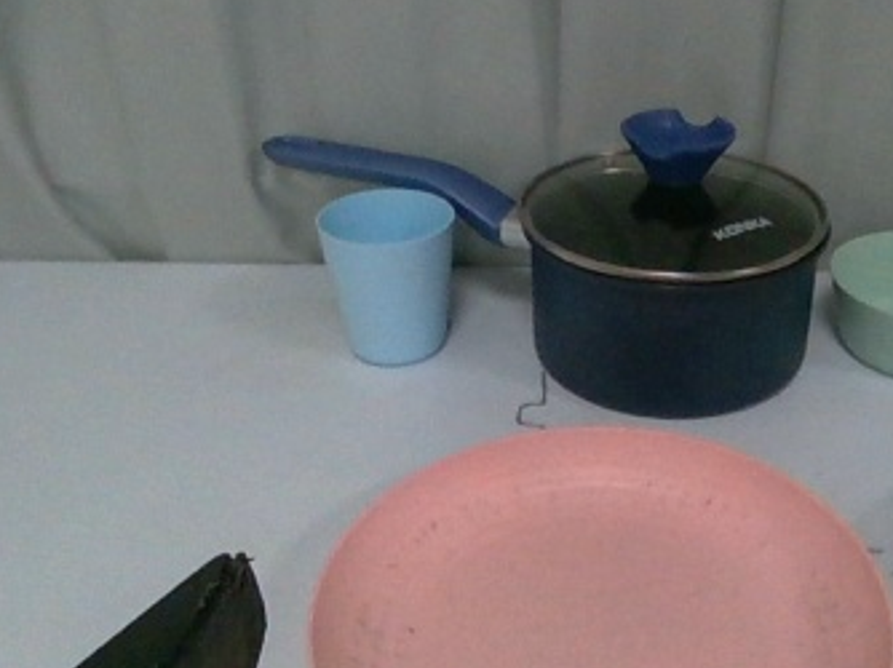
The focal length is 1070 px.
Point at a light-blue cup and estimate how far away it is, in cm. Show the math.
Position in the image: (389, 239)
Edge pixels: (385, 191), (385, 364)
Size in the image = 364 − 191 = 173 px
True size ≈ 10.2 cm
Depth = focal length × true size / size in the image = 1070 × 10.2 / 173 = 63.1 cm
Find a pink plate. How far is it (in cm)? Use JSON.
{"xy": [608, 645], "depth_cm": 43.7}
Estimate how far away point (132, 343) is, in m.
0.641
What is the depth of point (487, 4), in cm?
60.8
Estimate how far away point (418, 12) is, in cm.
60.6
